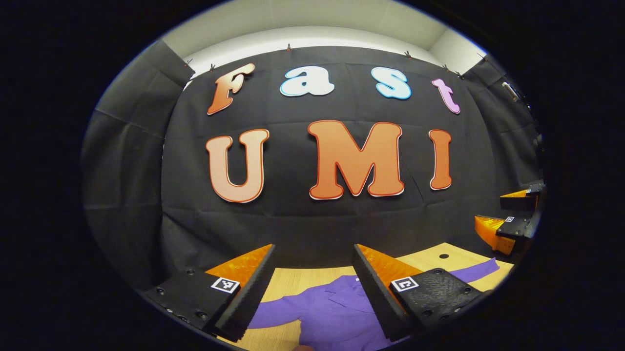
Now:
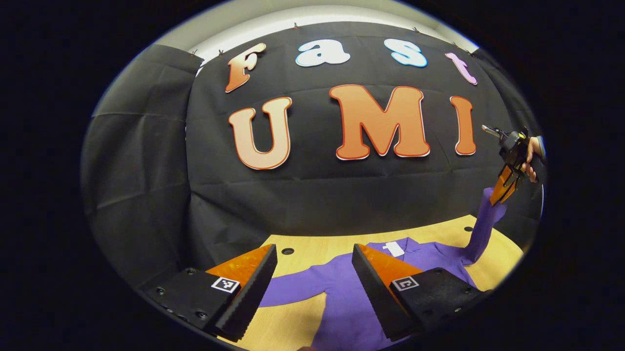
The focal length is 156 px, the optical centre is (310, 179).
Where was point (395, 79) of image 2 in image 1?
[375, 114]
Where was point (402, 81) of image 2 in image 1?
[383, 116]
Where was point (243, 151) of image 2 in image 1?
[217, 181]
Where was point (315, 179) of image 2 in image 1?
[287, 215]
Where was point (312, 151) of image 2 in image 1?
[285, 188]
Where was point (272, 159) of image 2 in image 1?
[245, 193]
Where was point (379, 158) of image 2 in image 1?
[352, 198]
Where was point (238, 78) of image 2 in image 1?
[221, 100]
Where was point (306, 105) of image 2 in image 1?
[283, 139]
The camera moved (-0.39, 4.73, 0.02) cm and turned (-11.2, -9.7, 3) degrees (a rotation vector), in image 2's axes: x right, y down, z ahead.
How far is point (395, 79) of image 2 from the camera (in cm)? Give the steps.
Match in image 1: (375, 114)
Lens distortion: too large to triangulate
Depth ≈ 44.6 cm
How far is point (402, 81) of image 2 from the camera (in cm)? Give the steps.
Match in image 1: (383, 116)
Lens distortion: too large to triangulate
Depth ≈ 44.0 cm
